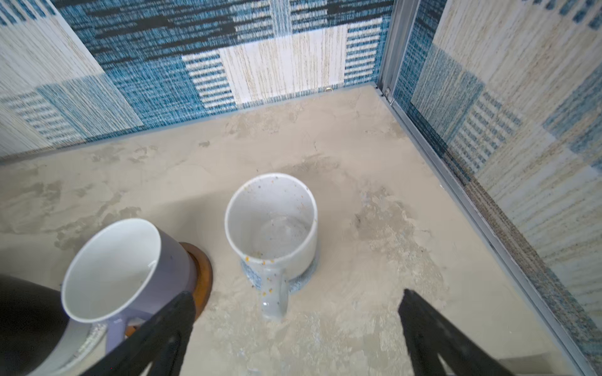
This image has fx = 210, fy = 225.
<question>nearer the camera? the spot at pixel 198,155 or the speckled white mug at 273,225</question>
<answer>the speckled white mug at 273,225</answer>
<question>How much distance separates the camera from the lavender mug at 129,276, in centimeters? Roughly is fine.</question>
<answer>Its depth is about 25 centimeters.</answer>
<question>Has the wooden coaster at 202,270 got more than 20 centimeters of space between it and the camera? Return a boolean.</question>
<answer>True</answer>
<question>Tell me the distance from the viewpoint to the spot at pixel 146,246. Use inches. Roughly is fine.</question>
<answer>It's 10 inches away.</answer>
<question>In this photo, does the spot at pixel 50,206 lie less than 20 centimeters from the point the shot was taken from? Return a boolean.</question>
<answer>False</answer>
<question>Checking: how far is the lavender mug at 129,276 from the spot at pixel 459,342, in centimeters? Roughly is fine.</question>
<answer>Best guess: 32 centimeters.</answer>
